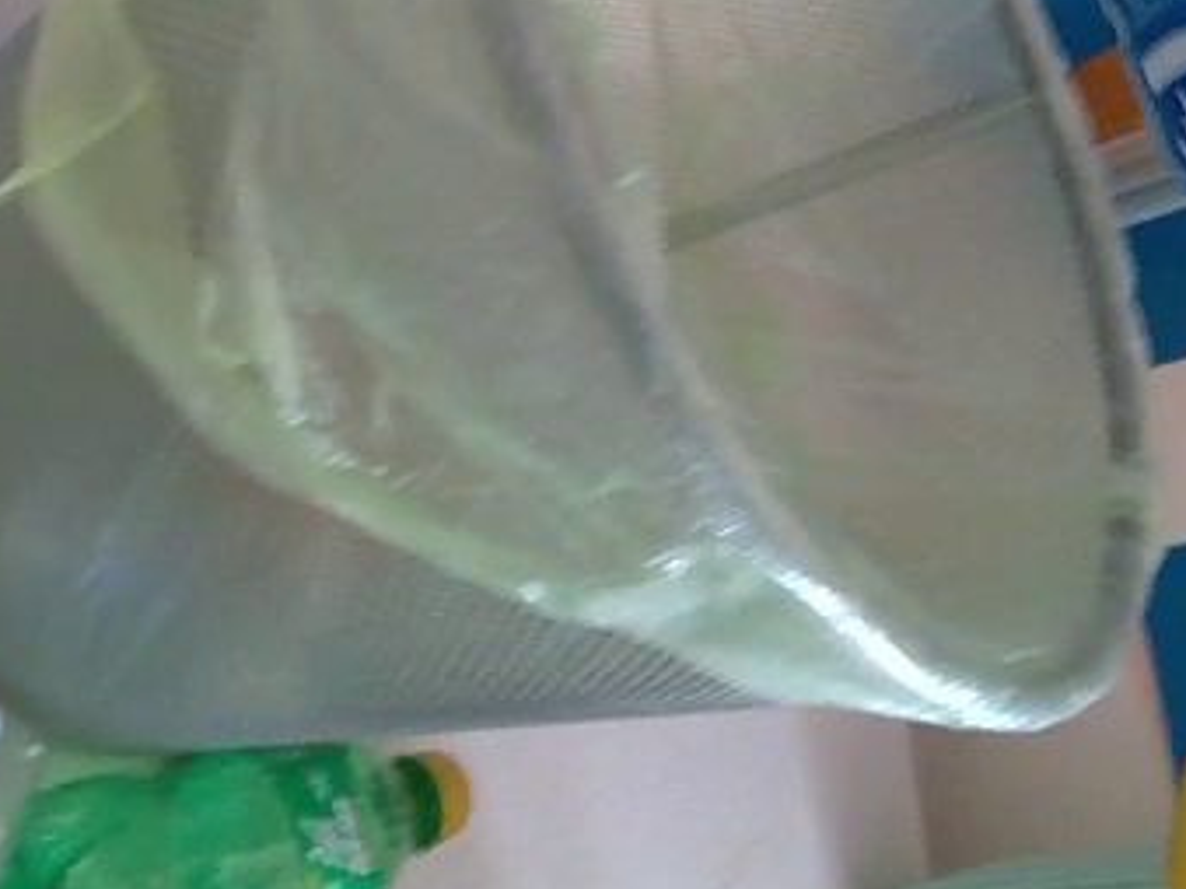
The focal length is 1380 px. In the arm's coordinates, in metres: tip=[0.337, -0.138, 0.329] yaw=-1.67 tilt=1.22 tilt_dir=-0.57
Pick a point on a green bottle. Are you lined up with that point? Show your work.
Green bottle: pixel (173, 876)
Going straight down, the gripper lands: left of the picture
Offset right in the picture ≈ 0.159 m
Offset up in the picture ≈ 0.039 m
Picture right, in the arm's axes = (cos(yaw), sin(yaw)) = (cos(-1.67), sin(-1.67)) = (-0.099, -0.995)
Picture up, in the arm's axes = (-sin(yaw), cos(yaw)) = (0.995, -0.099)
Move = offset right * picture right + offset up * picture up = 0.159 * (-0.099, -0.995) + 0.039 * (0.995, -0.099) = (0.023, -0.162) m
Goal = tip + move = (0.337, -0.138) + (0.023, -0.162) = (0.360, -0.300) m
Length of the move = sqrt(0.023^2 + (-0.162)^2) = 0.164 m
Lined up (within 0.02 m)? 0.164 >= 0.02, so no
